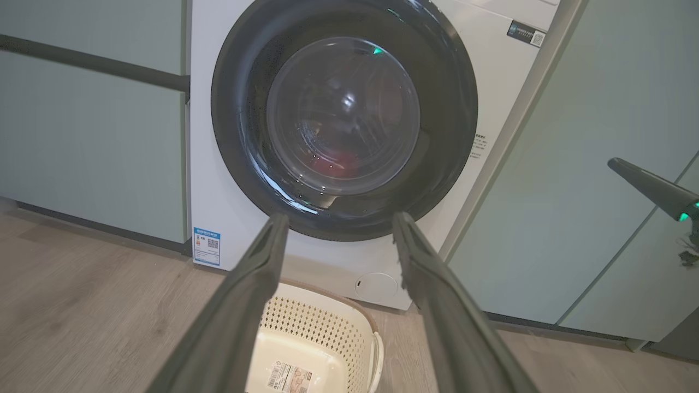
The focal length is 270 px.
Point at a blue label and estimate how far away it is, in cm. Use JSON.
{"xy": [207, 246], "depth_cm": 68.8}
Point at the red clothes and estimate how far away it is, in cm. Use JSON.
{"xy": [341, 162], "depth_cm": 58.2}
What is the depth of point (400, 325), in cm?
73.3
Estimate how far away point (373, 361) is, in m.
0.46
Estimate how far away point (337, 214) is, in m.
0.58
